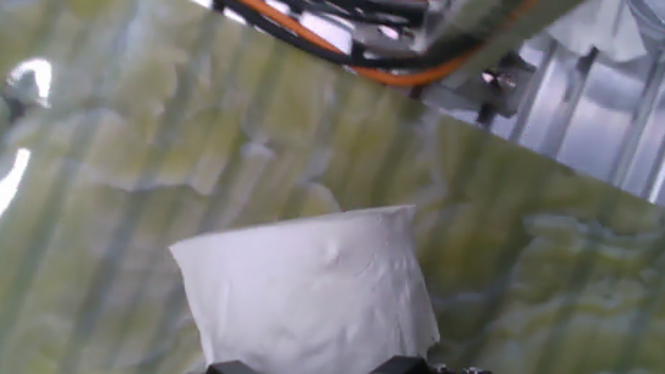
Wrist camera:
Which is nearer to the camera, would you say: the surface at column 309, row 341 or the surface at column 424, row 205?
the surface at column 309, row 341
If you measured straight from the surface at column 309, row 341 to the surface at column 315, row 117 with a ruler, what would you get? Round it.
approx. 20 cm
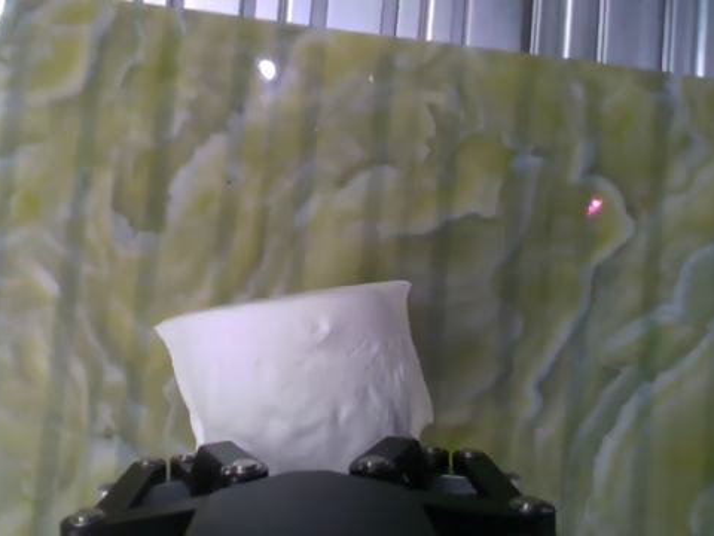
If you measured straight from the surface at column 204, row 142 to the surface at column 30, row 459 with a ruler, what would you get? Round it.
approx. 19 cm
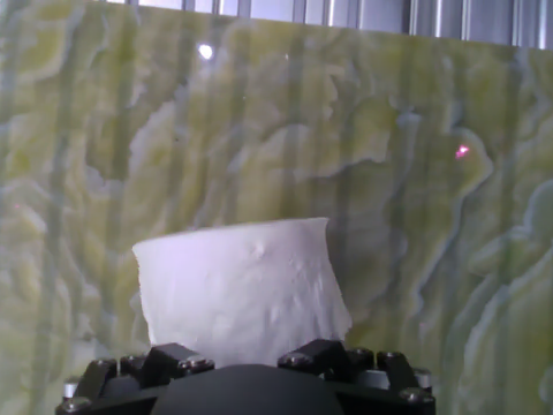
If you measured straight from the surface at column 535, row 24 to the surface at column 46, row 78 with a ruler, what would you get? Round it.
approx. 36 cm
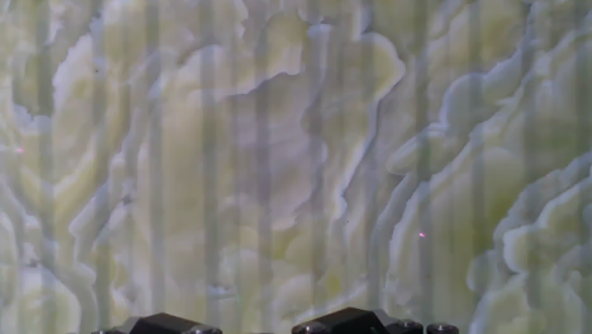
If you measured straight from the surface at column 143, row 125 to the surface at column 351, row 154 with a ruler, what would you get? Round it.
approx. 16 cm
